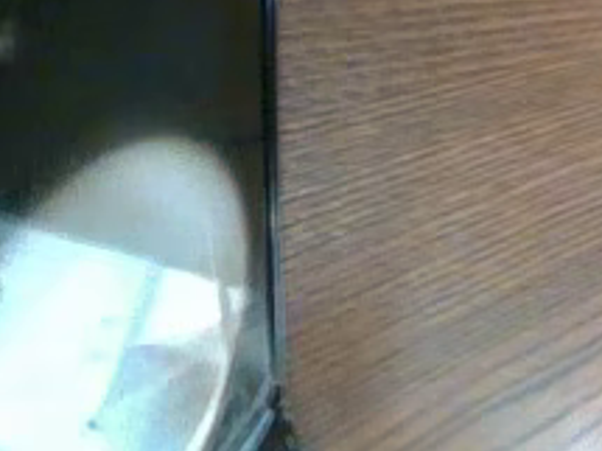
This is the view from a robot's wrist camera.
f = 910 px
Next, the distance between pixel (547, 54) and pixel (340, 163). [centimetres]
About 6.2 cm apart.

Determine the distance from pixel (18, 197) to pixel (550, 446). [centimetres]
Best guess: 17.1 cm.

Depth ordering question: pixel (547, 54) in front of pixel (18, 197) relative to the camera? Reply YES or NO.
NO

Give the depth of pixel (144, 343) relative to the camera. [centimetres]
Estimated at 9.1 cm.

